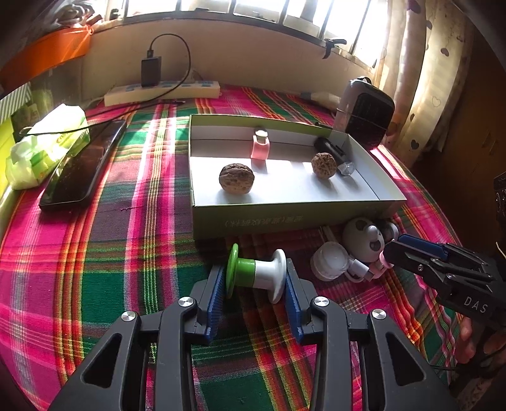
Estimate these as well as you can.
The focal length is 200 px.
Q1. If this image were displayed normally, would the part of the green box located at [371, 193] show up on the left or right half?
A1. Right.

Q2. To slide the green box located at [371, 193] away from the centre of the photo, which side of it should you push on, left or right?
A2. Left.

